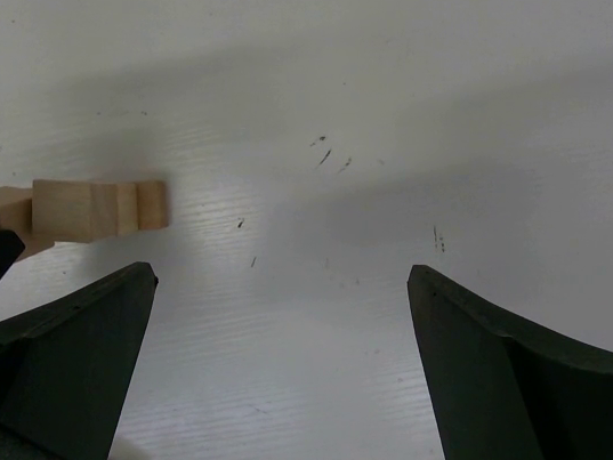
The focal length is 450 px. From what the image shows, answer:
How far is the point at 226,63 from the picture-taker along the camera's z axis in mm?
277

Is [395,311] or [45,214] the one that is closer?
[45,214]

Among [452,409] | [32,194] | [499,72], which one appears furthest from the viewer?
[499,72]

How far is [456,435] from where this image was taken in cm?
10.8

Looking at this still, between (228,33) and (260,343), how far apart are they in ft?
0.649

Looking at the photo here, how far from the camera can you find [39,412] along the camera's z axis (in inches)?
3.35

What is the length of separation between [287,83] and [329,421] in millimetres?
220

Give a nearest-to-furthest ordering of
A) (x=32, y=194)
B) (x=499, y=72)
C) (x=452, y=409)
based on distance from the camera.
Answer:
(x=452, y=409) → (x=32, y=194) → (x=499, y=72)

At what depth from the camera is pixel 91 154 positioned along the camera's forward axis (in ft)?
0.926

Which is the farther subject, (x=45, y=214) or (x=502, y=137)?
(x=502, y=137)

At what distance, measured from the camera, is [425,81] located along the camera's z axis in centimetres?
27.7

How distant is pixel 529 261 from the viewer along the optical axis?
28.6 centimetres

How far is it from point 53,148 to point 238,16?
146 millimetres

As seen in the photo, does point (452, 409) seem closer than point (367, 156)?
Yes

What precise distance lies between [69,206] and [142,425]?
0.545 feet

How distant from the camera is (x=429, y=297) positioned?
127mm

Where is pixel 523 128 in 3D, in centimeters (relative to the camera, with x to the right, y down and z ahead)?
(13.5, -6.3, 27.9)

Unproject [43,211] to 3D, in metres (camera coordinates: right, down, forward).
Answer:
(-0.127, -0.009, 0.212)

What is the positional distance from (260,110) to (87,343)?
0.668ft

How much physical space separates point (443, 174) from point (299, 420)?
185 millimetres

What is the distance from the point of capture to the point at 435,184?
28.2cm

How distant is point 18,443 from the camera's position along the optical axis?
7.9 cm

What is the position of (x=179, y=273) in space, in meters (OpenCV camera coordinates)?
(-0.082, 0.028, 0.289)
